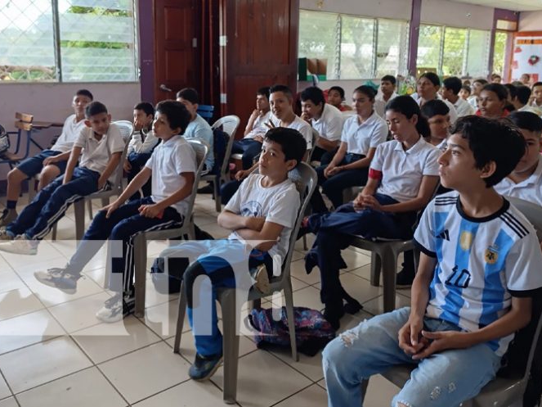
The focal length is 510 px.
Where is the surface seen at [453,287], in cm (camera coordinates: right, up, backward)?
(49, -23, -136)

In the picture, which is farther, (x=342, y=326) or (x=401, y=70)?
(x=401, y=70)

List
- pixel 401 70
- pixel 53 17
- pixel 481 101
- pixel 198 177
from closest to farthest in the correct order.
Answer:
1. pixel 198 177
2. pixel 481 101
3. pixel 53 17
4. pixel 401 70

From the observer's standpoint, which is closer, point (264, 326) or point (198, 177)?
point (264, 326)

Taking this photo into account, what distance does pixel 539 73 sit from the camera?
1075 centimetres

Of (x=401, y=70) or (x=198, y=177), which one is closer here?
(x=198, y=177)

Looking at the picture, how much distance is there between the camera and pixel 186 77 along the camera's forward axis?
5983mm

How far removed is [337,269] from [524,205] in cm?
102

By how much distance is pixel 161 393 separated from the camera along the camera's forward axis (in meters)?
1.85

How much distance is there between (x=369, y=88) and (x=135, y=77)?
3.22 metres

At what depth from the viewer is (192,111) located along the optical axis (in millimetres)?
4033

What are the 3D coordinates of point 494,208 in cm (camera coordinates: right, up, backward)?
(58, -1, -130)

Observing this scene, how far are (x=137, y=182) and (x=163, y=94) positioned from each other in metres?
3.33

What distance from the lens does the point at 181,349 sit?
7.05ft

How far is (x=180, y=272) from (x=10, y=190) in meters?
2.41

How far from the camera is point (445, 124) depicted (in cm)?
293

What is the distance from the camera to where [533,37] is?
10.8 meters

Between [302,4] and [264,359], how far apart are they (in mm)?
6405

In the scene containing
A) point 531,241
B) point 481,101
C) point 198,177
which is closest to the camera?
point 531,241

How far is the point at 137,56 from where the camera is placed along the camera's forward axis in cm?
566

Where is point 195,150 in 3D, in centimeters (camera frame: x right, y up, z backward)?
(-40, 28, -270)

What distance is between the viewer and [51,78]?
518 centimetres

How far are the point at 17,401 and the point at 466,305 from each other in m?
1.56
